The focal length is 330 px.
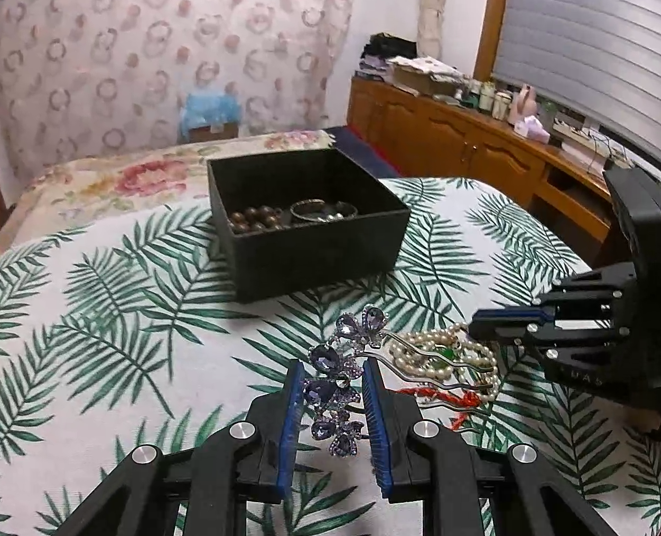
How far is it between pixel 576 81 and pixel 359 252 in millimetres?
1778

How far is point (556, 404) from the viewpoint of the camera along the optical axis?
0.173 metres

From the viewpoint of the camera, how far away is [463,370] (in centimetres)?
19.2

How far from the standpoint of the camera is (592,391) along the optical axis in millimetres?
121

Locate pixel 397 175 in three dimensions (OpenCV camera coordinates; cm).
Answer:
(24.5, -34.1, 114.9)

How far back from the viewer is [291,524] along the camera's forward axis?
114 mm

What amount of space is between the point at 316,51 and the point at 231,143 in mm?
1102

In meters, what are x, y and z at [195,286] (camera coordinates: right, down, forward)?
(-0.099, 0.013, 0.223)

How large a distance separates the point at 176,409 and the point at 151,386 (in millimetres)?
22

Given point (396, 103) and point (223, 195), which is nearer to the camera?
point (223, 195)

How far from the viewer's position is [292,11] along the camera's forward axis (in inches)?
61.39

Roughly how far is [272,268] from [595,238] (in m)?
1.253

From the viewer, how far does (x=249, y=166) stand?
0.279 meters

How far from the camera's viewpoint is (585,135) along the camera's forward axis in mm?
1138

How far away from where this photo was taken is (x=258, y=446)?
0.073 meters

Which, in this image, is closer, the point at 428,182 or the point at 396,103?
the point at 428,182

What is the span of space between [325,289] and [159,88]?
1.989 metres

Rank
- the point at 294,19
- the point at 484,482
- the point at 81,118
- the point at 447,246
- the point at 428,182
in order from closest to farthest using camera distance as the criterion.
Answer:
1. the point at 484,482
2. the point at 447,246
3. the point at 428,182
4. the point at 81,118
5. the point at 294,19

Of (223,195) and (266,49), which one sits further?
(266,49)

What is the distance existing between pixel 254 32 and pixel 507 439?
2191 mm

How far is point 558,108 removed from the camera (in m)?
1.279

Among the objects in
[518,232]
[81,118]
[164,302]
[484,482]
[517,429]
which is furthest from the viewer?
[81,118]

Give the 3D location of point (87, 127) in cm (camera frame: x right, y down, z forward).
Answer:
(-145.7, -87.3, 142.0)
